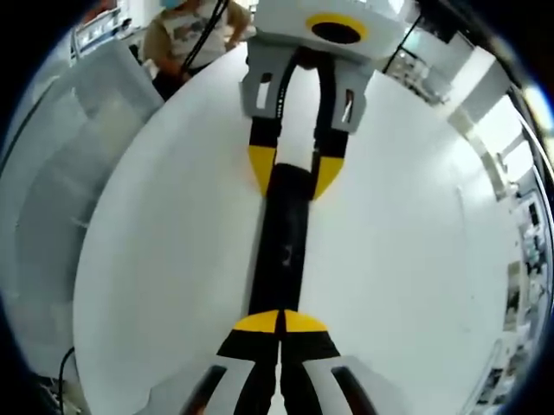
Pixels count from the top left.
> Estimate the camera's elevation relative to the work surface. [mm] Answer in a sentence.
The camera is at 152 millimetres.
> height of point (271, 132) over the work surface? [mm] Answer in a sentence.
Its height is 59 millimetres.
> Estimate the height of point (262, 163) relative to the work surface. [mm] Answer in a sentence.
Its height is 38 millimetres.
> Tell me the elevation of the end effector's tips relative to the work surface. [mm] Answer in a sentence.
I'd estimate 17 millimetres.
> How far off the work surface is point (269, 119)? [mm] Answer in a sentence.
It's 66 millimetres up.
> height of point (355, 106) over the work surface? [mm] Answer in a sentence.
Its height is 88 millimetres.
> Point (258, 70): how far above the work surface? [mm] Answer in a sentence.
It's 98 millimetres up.
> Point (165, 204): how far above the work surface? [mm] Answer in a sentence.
Its height is 0 millimetres.
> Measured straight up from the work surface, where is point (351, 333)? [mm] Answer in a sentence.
Its height is 0 millimetres.
